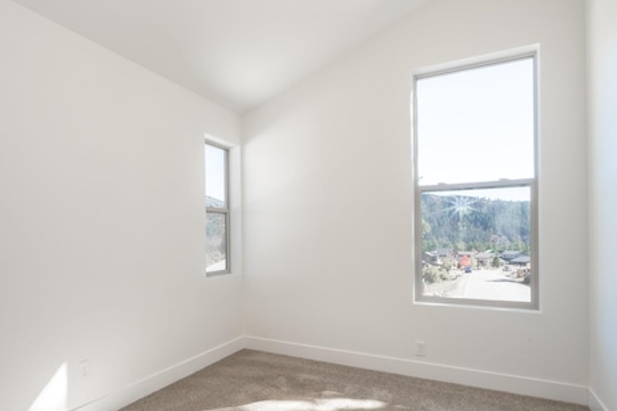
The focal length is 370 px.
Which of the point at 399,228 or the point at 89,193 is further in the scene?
the point at 399,228

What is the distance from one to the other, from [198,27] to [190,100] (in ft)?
2.62

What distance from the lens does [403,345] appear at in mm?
3291

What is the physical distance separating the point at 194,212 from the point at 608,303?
309 centimetres

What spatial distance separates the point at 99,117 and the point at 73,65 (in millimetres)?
340

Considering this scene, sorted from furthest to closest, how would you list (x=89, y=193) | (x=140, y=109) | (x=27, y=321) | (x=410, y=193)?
(x=410, y=193)
(x=140, y=109)
(x=89, y=193)
(x=27, y=321)

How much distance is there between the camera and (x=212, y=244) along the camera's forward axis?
374 centimetres

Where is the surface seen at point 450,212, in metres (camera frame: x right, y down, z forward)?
(1.20, 0.07, 3.37)

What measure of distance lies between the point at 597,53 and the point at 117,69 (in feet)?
10.7

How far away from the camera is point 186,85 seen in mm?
3309

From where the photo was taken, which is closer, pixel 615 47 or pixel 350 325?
pixel 615 47

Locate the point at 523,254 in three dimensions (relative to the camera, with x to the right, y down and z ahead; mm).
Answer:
(1670, 404, 3121)

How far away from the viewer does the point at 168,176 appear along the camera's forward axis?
306 cm

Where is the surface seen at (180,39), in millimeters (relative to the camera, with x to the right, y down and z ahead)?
(-960, -1215, 2747)

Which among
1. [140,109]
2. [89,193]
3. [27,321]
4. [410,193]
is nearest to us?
[27,321]

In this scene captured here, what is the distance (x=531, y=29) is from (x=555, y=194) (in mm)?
1263

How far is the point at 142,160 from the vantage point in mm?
2812

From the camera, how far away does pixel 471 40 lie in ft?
10.8

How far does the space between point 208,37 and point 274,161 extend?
142cm

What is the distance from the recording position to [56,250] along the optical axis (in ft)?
6.97

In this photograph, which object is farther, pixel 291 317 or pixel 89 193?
pixel 291 317

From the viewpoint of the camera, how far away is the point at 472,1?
3.32 meters

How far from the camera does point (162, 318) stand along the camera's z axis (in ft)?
9.53
